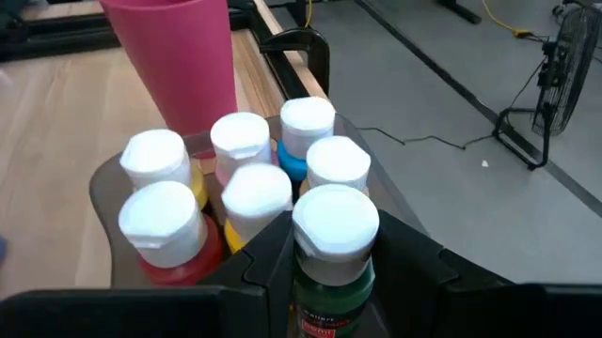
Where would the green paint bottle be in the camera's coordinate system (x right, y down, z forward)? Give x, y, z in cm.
[0.8, 1.4, 9.4]

